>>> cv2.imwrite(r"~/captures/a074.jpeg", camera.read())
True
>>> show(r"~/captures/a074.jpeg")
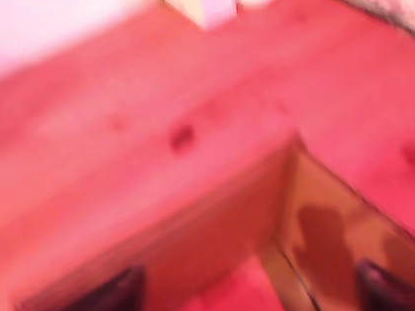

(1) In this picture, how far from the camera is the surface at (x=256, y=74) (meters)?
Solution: Maybe 0.514 m.
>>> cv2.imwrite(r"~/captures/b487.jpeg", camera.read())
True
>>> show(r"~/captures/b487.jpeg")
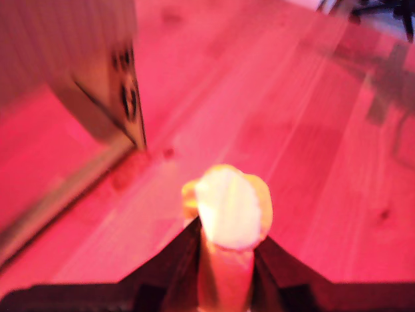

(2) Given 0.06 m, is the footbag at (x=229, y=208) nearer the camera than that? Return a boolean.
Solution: False
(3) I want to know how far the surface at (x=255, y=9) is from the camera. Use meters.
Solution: Looks like 0.446 m.
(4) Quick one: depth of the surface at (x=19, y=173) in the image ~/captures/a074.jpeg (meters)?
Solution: It's roughly 0.441 m from the lens.
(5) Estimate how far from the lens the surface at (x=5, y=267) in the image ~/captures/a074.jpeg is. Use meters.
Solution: Maybe 0.377 m.
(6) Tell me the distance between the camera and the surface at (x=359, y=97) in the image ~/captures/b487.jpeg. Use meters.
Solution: About 0.344 m from the camera.
